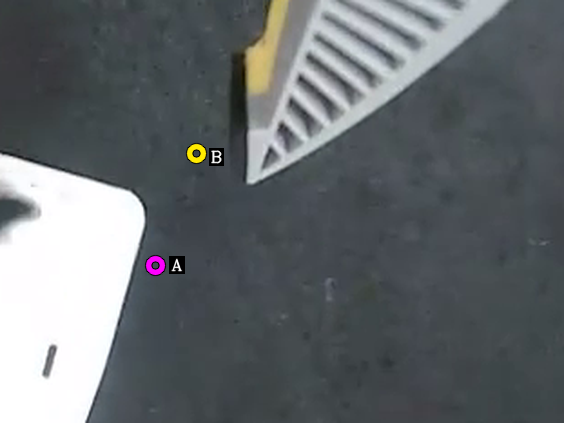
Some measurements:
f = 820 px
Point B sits 16 cm from the camera.
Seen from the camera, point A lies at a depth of 16 cm.
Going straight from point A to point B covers 2 cm.
